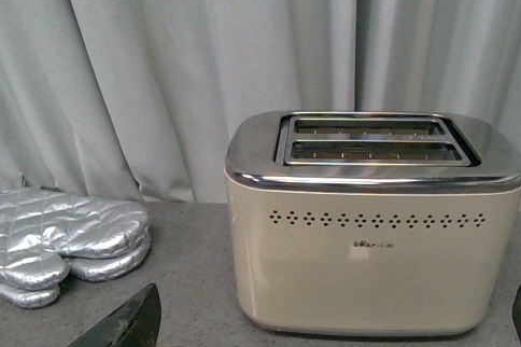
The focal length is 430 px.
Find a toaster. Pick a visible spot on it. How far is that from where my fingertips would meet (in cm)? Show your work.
Where the fingertips would meet: at (326, 295), depth ≈ 10.0 cm
Toaster: at (372, 218), depth ≈ 33.4 cm
Ahead = object depth - fingertip depth = 33.4 - 10.0 = 23.4 cm
Right of the fingertips ≈ 5.4 cm
Down from the fingertips ≈ -0.8 cm
Total distance = √(ahead² + right² + down²) = √(23.4² + 5.4² + (-0.8)²) = 24.0 cm
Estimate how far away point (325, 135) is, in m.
0.399
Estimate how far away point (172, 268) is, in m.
0.509
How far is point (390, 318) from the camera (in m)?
0.390
